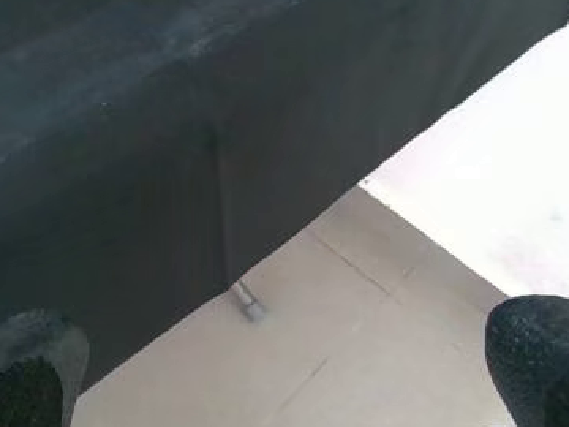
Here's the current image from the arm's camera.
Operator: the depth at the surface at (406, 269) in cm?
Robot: 100.9 cm
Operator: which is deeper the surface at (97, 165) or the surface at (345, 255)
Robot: the surface at (345, 255)
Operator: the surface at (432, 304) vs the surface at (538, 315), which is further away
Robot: the surface at (432, 304)
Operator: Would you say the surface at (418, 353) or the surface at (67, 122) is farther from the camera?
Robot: the surface at (418, 353)
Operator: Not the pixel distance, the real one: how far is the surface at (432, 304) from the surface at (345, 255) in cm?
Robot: 15.3 cm
